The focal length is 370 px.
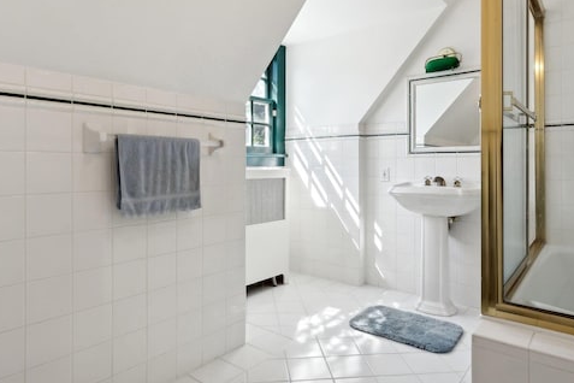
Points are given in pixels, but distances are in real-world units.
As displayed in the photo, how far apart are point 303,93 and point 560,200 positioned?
224 centimetres

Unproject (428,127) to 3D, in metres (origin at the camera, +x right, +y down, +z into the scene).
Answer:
(1.15, -0.53, 2.93)

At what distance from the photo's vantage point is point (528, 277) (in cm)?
163

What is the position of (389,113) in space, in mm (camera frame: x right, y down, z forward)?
(888, -678, 3137)

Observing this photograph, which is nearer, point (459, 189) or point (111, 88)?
point (111, 88)

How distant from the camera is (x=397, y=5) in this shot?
2672mm

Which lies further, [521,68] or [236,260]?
[236,260]

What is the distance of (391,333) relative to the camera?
2.38 m

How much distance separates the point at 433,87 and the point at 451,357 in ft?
6.35

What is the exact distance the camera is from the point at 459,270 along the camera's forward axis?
2.86 metres

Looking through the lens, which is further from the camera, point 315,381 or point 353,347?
point 353,347

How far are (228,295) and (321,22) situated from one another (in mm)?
2309

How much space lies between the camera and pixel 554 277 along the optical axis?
6.24ft

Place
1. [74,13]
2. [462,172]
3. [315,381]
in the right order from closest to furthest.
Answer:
[74,13] → [315,381] → [462,172]

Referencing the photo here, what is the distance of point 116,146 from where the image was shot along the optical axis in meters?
1.58

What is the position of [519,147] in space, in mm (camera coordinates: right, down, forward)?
(1070, -205, 1667)

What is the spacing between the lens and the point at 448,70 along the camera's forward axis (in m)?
2.77

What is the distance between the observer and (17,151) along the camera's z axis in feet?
4.40

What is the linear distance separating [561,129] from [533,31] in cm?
65

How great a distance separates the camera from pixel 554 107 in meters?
2.23

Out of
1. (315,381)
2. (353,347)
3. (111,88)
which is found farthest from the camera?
(353,347)

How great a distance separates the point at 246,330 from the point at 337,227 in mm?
1350

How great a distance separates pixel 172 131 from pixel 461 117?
2.15 m
